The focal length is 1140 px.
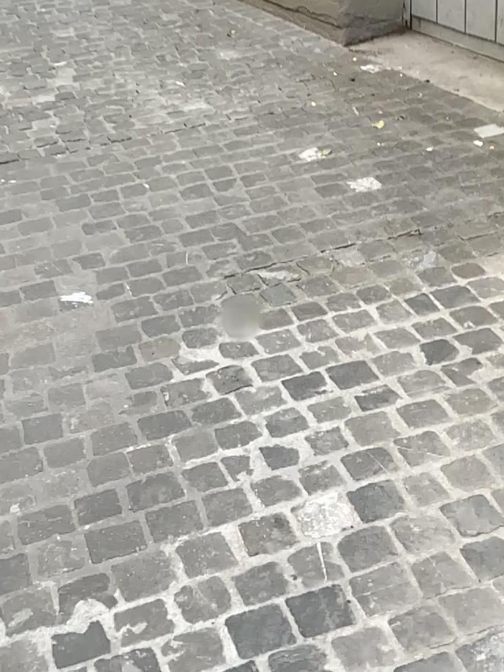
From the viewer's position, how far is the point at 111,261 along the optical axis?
10.8 ft

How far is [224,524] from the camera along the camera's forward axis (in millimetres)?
2297

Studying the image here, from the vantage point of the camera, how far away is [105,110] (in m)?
4.42

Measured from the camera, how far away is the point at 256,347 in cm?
284

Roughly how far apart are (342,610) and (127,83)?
3.11 m

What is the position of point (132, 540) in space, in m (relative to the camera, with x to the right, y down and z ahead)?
(-0.23, 0.39, 2.28)

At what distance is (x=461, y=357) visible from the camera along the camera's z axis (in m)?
2.70

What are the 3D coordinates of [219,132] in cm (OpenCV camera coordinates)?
(-12, -74, 414)

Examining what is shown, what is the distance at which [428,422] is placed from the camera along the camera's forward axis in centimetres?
251

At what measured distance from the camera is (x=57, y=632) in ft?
6.85

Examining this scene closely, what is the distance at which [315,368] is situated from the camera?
108 inches

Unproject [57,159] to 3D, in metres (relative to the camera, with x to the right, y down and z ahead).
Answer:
(-0.69, -0.62, 4.01)

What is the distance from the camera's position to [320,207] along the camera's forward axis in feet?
11.5
